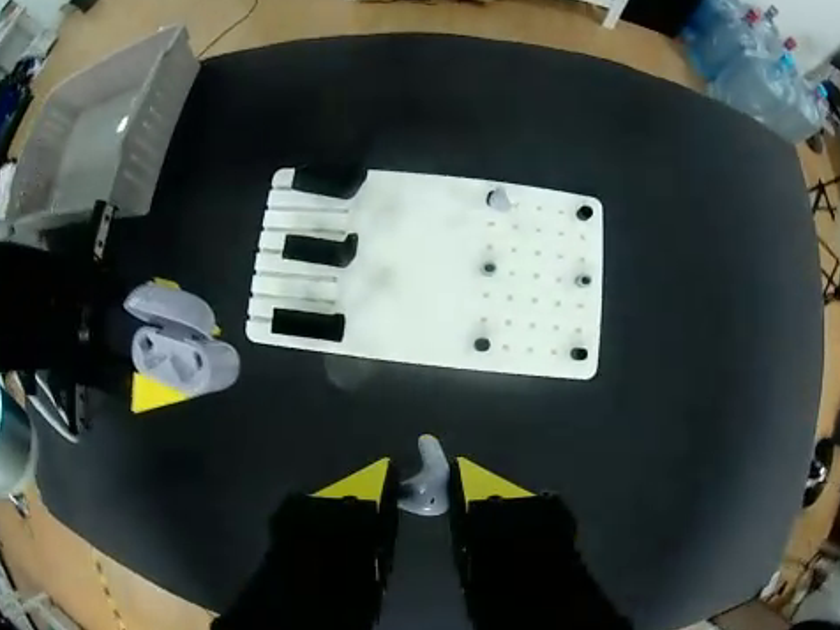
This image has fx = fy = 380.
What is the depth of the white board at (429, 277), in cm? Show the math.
Physical size ≈ 15.7 cm
Edges: (420, 364), (440, 176)
Size in the image = sqrt((440 - 420)^2 + (364 - 176)^2) = 189 px
Distance = focal length * physical size / size in the image = 380 * 15.7 / 189 = 31.6 cm
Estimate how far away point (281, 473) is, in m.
0.295
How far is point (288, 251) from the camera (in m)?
0.271
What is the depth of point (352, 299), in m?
0.294
